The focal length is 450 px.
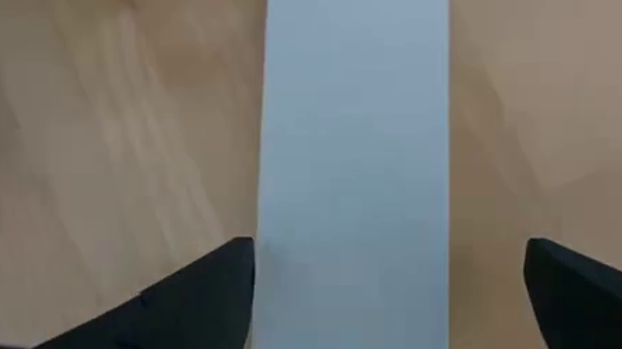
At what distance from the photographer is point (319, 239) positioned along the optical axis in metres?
0.130

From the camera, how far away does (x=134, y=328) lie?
0.214 ft

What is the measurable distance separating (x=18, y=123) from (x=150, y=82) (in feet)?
0.138

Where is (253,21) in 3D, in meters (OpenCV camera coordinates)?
(-0.018, -0.049, 0.147)

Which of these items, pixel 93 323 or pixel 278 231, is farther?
pixel 278 231

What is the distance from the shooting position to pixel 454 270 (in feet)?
0.430

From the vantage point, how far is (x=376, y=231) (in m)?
0.130

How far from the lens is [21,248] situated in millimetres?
140

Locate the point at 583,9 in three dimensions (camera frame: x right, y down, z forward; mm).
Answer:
(89, -54, 141)

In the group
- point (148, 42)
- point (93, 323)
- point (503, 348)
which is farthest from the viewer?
point (148, 42)

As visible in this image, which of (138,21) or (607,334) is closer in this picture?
(607,334)

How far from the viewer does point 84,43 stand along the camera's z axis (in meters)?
0.148

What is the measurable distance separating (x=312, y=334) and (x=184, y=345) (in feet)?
0.203

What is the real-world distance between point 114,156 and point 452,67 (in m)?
0.109

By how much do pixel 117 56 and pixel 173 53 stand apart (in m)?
0.018

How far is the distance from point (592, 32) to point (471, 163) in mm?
60

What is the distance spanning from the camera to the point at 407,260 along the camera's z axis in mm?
128

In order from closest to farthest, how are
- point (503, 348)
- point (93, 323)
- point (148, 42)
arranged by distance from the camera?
point (93, 323) < point (503, 348) < point (148, 42)

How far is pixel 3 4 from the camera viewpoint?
15.1 cm

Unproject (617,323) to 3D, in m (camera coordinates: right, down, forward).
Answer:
(0.050, 0.024, 0.069)

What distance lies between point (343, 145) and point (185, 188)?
1.95 inches

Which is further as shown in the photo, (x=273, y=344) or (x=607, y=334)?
(x=273, y=344)

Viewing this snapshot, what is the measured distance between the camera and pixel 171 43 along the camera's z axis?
147mm
